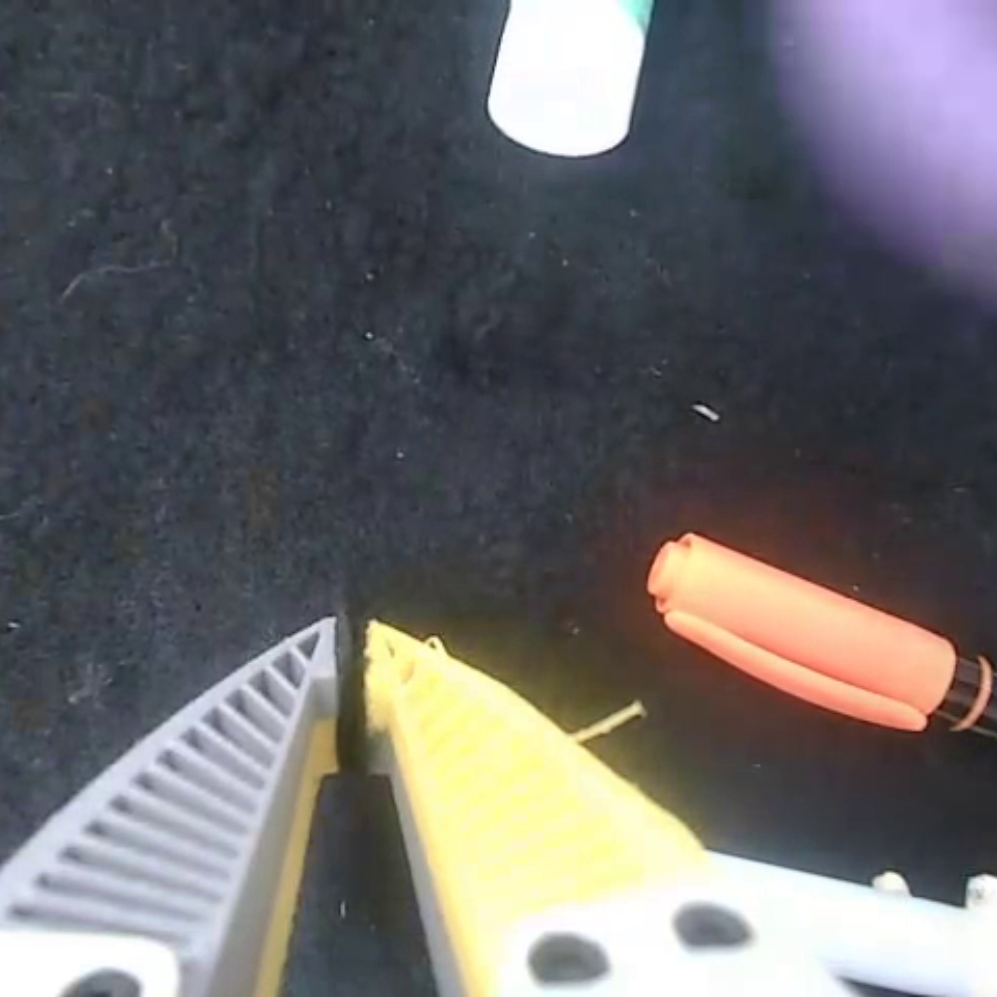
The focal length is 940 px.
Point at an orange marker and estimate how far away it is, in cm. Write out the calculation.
Pixel: (825, 649)
Endpoints: (880, 724), (919, 628)
Size in pixels = sqrt((919 - 880)**2 + (724 - 628)**2) = 104 px
True size ~ 1.4 cm
Distance from the camera = focal length * true size / size in pixels = 940 * 1.4 / 104 = 12.7 cm
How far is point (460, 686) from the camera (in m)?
0.111
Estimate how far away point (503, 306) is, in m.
0.139
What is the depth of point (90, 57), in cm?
14.2
